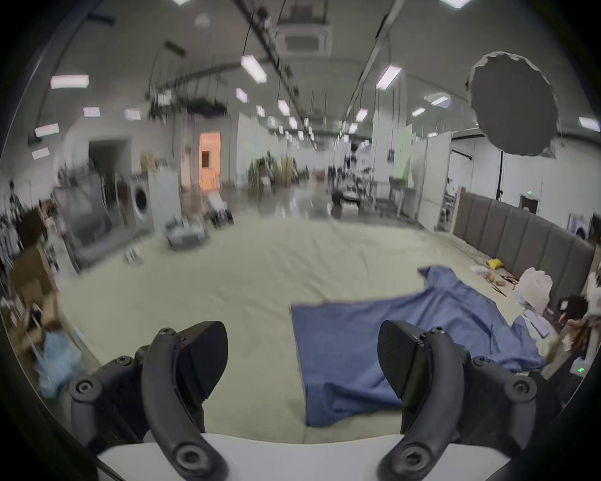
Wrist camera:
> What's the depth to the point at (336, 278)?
The point at (336, 278) sits about 55.6 cm away.
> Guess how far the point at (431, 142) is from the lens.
It's about 245.9 cm away.
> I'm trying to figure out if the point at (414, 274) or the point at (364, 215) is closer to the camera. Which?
It looks like the point at (414, 274) is nearer.
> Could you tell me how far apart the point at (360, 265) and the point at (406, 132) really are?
approx 426.3 cm
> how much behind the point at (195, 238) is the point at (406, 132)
Looks like 253.6 cm.
